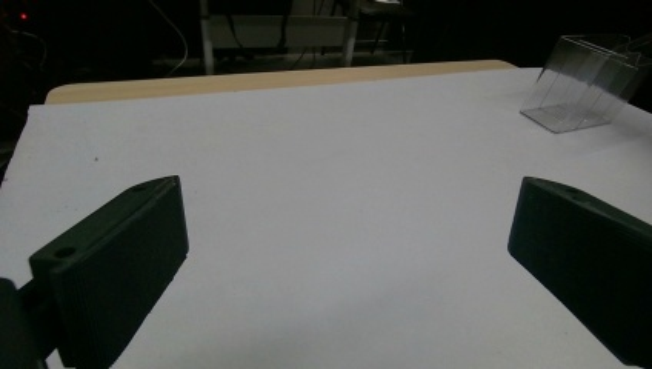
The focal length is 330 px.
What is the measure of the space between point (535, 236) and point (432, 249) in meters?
0.164

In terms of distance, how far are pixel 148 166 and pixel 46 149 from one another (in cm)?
8.8

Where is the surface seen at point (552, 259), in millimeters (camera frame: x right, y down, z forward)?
(58, 19, 84)

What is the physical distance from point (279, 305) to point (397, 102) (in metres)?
0.321

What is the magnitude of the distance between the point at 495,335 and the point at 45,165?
34.9cm

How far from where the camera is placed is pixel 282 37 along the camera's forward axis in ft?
5.277

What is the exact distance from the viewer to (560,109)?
0.420 metres

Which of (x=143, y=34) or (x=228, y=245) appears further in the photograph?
(x=143, y=34)

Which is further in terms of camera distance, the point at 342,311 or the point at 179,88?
the point at 179,88

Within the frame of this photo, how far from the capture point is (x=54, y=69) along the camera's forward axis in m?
1.494

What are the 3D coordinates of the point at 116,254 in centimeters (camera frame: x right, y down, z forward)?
(-3.9, 1.3, 6.2)

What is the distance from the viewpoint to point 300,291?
0.681 feet

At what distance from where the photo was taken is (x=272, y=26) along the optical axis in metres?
1.566

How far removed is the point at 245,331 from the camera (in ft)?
0.606

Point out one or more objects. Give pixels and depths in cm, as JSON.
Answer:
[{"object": "organiser", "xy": [585, 85], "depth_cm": 39.2}]

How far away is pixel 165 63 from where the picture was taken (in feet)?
5.904

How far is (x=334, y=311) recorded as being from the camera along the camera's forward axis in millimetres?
200

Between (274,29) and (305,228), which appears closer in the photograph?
(305,228)
